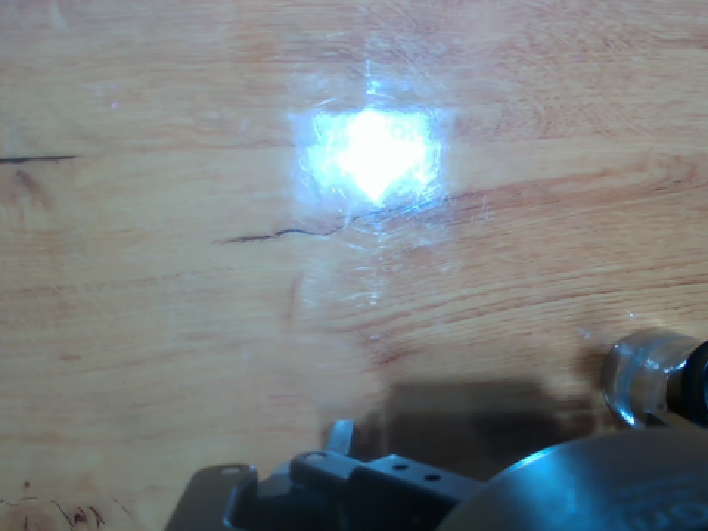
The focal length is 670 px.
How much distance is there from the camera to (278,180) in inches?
16.90

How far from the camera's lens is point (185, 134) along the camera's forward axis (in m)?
0.432

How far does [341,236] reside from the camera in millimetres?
428

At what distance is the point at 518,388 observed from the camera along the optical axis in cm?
42.4

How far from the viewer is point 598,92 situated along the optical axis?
0.418 metres

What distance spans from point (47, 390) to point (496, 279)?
0.296 meters

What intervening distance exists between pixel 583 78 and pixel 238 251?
0.246 meters

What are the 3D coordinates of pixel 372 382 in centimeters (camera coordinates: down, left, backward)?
(7.6, -1.2, -42.9)

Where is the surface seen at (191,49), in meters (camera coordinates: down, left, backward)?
(-0.137, 0.103, -0.431)

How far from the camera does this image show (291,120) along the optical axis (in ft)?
1.405

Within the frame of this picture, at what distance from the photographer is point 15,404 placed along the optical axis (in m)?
0.439

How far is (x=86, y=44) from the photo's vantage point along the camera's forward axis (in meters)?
0.434

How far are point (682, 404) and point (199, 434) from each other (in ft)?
0.939

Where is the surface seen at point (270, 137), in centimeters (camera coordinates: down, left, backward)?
(-8.1, 5.3, -42.9)

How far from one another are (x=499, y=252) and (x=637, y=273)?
0.292 feet

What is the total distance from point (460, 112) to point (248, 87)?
0.136 meters

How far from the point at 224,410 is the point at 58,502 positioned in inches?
4.81

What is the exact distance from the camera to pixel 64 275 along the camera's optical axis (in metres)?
0.437
